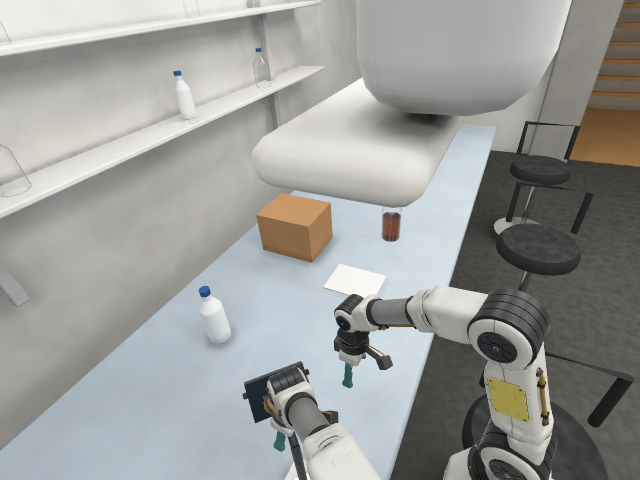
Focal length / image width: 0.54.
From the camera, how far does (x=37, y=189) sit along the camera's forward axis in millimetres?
1443

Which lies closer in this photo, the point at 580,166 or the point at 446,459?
the point at 446,459

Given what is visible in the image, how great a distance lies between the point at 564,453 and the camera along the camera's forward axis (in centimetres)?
112.0

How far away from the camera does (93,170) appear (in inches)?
62.13

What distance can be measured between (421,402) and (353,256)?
3.178 ft

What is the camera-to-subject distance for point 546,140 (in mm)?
4229

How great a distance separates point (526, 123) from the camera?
2778 millimetres

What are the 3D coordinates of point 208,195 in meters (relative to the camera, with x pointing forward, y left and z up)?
(2.668, 0.844, 0.337)

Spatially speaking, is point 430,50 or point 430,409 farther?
point 430,409

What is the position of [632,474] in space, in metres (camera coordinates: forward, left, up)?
(1.661, -1.472, -1.105)

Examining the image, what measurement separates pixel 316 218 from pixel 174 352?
837 millimetres

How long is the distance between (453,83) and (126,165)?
2.141m

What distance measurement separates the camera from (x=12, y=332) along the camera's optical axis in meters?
1.693

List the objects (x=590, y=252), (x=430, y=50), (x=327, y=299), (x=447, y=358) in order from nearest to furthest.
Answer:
(x=430, y=50), (x=327, y=299), (x=447, y=358), (x=590, y=252)

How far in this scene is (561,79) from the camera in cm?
384.8

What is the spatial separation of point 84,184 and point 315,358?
4.972ft

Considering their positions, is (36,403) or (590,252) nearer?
(36,403)

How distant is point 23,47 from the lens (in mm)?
1265

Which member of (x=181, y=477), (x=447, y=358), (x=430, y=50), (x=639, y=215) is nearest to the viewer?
(x=430, y=50)

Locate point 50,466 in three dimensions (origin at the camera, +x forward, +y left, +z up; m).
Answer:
(1.068, 0.816, -0.686)

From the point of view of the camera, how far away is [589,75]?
12.218 ft

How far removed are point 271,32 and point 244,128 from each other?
0.837 meters

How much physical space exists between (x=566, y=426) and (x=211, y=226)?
2.424 metres
